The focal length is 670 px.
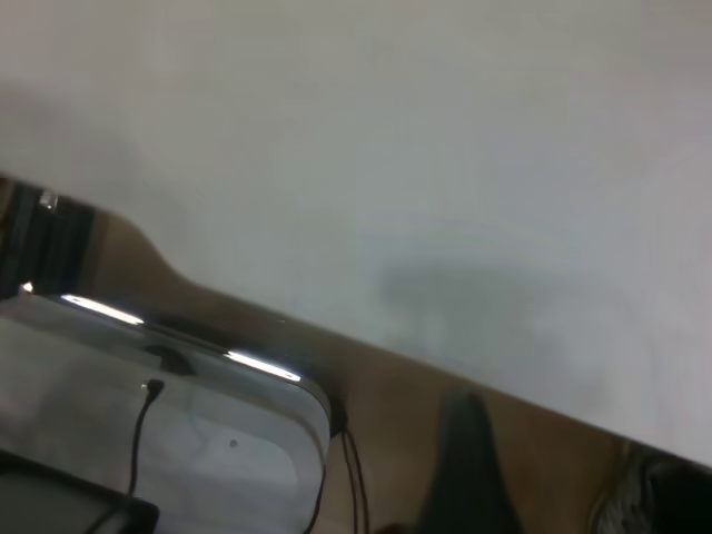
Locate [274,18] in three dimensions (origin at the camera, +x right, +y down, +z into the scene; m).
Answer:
(-0.048, -0.160, 0.429)

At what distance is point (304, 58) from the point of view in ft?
1.41

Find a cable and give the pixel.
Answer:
(136, 446)

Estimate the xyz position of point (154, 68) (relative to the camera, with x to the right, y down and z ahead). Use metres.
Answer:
(-0.124, -0.129, 0.430)

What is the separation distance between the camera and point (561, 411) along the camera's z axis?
0.42m

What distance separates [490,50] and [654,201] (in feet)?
0.46

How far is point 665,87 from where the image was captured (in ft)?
1.39

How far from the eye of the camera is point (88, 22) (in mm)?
431

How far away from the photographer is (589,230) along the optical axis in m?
0.42

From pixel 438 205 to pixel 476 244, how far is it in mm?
34

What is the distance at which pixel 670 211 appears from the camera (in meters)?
0.42

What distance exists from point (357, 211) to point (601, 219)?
0.15m

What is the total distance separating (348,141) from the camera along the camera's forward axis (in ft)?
1.40

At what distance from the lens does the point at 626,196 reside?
0.42 metres

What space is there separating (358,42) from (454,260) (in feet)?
0.49
